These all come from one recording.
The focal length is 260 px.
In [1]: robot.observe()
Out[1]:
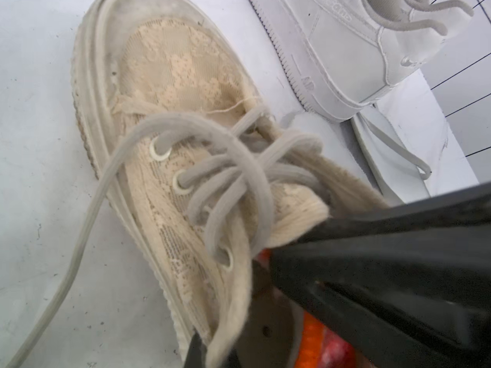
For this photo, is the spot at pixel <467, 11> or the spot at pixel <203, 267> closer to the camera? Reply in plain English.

The spot at pixel <203, 267>, I think.

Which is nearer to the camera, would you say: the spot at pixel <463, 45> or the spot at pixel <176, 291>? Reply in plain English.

Going with the spot at pixel <176, 291>.

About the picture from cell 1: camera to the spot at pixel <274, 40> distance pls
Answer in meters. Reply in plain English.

Maybe 0.302 m.

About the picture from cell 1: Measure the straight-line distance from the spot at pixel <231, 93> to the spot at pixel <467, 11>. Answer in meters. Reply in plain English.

Around 0.254 m, point to point.

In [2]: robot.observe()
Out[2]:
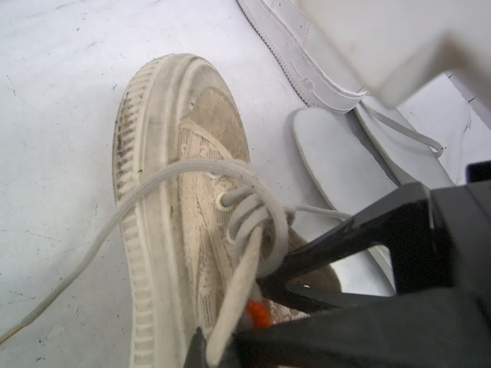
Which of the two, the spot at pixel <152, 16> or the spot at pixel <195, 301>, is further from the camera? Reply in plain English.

Farther: the spot at pixel <152, 16>

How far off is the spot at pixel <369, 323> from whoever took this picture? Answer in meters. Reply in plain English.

I'd say 0.072 m.

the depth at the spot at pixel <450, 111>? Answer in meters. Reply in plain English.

About 0.484 m.

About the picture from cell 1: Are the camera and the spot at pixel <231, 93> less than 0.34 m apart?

Yes.

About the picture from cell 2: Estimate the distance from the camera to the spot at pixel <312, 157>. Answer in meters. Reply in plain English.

About 0.281 m from the camera.

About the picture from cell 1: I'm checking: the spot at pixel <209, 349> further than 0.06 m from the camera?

Yes.

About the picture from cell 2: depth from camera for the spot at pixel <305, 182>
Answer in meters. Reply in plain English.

Approximately 0.270 m.

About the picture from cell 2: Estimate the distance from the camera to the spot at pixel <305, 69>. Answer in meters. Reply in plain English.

Close to 0.318 m.

